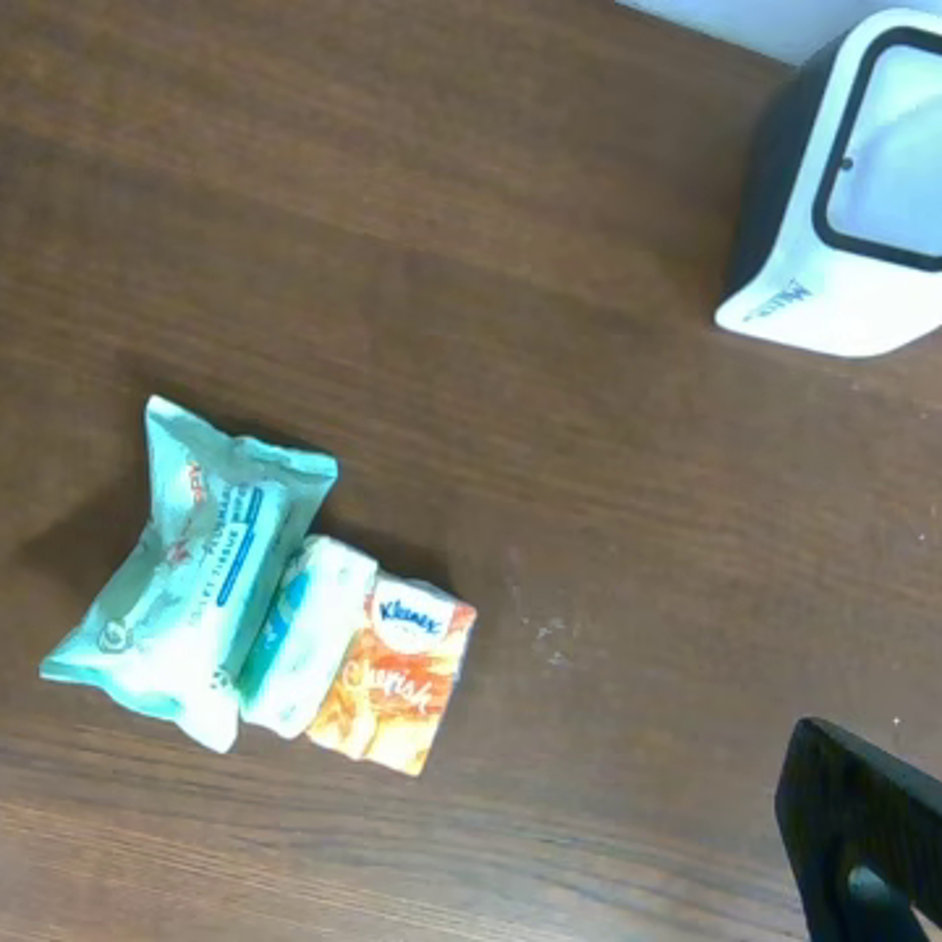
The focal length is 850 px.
Question: Looking at the gripper, is the mint wipes pack at 158,645 off to its left or its right?
A. right
B. left
Answer: B

Question: How far must the jaws travel forward to reach the level of the mint wipes pack at 158,645?
A. 0.291 m
B. 0.452 m
C. 0.188 m
D. 0.121 m
Answer: C

